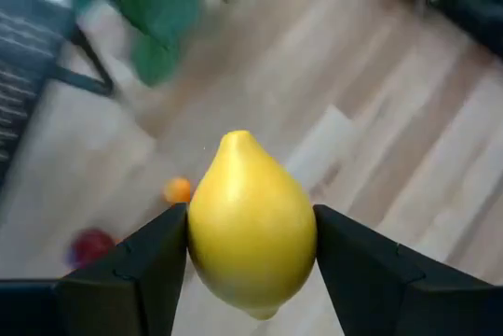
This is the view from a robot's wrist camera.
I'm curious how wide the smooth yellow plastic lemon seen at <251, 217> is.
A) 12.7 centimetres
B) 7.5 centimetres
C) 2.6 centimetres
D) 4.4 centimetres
D
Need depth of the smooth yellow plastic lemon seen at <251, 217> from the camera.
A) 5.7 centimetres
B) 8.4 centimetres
B
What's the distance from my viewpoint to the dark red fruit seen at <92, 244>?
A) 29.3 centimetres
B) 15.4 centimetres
A
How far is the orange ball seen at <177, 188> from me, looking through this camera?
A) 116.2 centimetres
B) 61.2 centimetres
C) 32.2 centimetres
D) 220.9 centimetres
C
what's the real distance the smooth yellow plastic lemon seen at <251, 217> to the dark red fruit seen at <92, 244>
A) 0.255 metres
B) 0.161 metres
A
